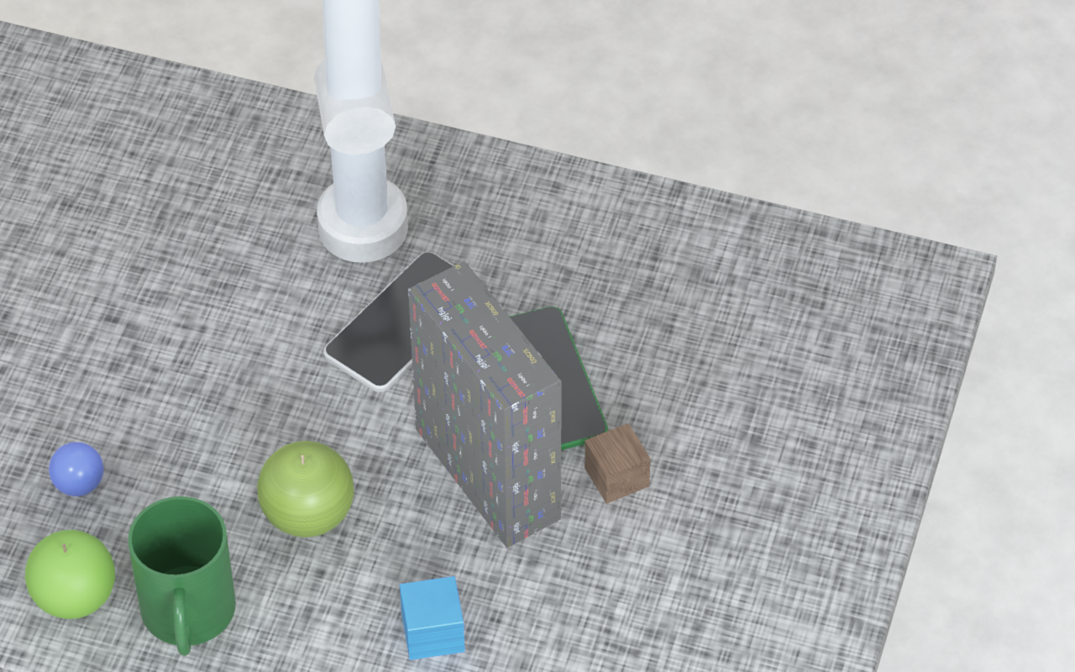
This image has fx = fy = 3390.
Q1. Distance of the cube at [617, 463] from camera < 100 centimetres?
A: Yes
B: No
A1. B

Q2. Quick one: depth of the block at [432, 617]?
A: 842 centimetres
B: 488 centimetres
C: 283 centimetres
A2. C

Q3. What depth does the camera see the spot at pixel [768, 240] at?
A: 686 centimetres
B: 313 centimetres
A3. B

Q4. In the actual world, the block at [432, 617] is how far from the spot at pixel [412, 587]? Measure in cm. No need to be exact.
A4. 3 centimetres.

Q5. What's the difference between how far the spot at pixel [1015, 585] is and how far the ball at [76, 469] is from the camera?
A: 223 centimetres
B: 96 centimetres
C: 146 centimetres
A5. B

